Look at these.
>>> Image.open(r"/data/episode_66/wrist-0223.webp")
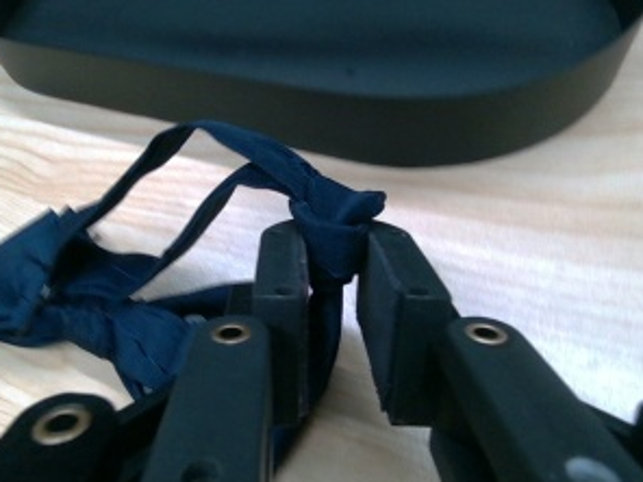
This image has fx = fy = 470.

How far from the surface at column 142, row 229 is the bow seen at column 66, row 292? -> approx. 1.5 inches
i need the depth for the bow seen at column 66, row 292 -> approx. 4.8 inches
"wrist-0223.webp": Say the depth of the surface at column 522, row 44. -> approx. 7.3 inches
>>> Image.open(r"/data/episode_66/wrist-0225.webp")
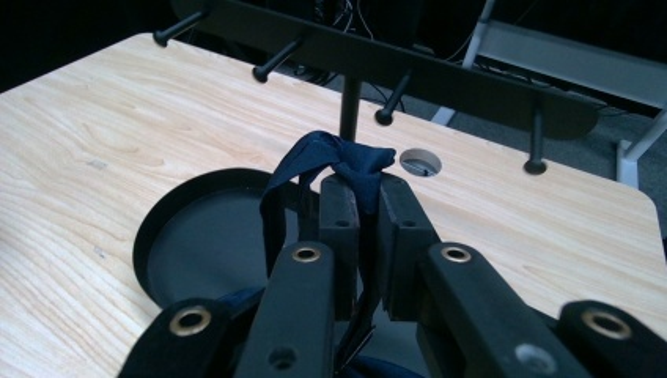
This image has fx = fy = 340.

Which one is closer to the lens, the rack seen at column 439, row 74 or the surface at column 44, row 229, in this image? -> the rack seen at column 439, row 74
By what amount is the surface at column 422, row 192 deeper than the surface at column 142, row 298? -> approx. 3.6 inches
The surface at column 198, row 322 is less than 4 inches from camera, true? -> yes
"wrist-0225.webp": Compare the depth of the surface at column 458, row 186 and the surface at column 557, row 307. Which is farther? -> the surface at column 458, row 186
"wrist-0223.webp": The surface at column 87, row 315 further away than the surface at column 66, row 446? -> yes
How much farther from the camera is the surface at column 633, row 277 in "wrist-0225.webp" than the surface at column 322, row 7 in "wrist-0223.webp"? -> 3.8 inches
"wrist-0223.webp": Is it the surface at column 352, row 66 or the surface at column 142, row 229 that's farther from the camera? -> the surface at column 352, row 66
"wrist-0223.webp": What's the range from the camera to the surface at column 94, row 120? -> approx. 7.5 inches
